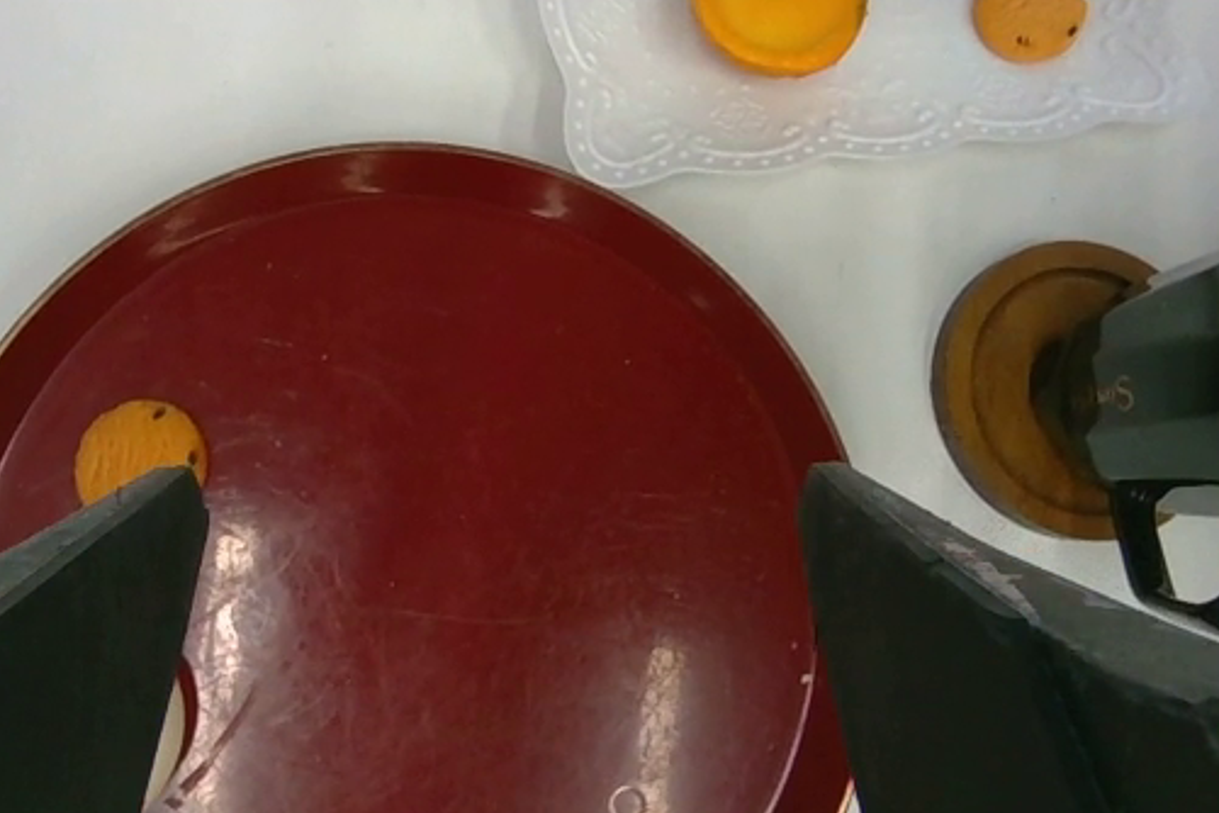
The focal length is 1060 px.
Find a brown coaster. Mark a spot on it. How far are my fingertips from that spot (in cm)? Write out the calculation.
Where the fingertips would meet: at (498, 488), depth ≈ 14.9 cm
Brown coaster: at (1052, 286), depth ≈ 38.2 cm
Forward = object depth - fingertip depth = 38.2 - 14.9 = 23.3 cm
Right of the fingertips ≈ 19.9 cm
Down from the fingertips ≈ -4.4 cm
Distance = √(forward² + right² + down²) = √(23.3² + 19.9² + (-4.4)²) = 31.0 cm
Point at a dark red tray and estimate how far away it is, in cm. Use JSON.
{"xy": [514, 748], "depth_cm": 34.2}
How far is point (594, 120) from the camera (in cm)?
37.1
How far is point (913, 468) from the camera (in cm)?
37.6
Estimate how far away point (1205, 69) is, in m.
0.414
